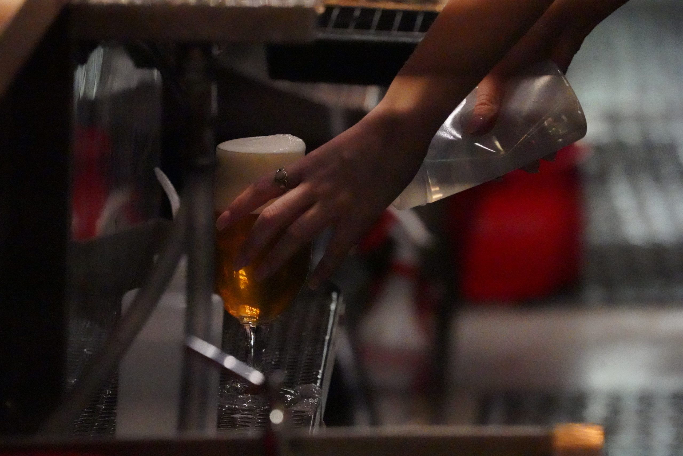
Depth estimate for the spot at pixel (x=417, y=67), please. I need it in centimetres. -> 82.7
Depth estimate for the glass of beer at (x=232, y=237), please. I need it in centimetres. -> 87.8
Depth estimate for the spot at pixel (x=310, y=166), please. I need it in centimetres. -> 84.3
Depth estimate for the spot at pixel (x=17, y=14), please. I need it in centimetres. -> 74.8
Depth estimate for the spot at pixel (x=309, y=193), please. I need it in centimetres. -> 83.6
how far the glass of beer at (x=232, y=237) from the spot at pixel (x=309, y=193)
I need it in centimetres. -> 8.1
